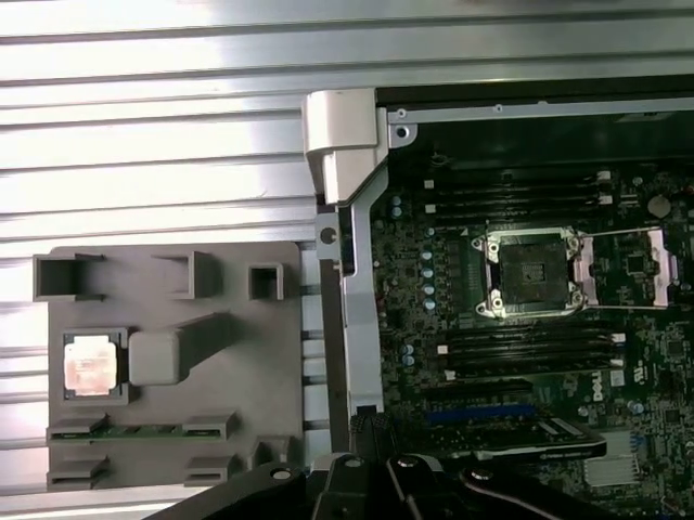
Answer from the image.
What distance is the grey fixture tray at (164, 283) from the camera at in metres? Number only.
Answer: 0.373
How far does the thin green memory stick at (140, 431) lie from the point of view of this shot in metres? Number only.
Answer: 0.358
What's the range from the camera to the cpu at (90, 363) in metres? Number only.
Answer: 0.355
If you stretched a string from the slatted metal table at (164, 108) straight to the cpu at (90, 363), how long would it be in metres? Number only.
Answer: 0.229
If you measured straight from the spot at pixel (641, 436) to the thin green memory stick at (140, 431) with a ruler, what would you get in metres? Number only.
Answer: 0.426
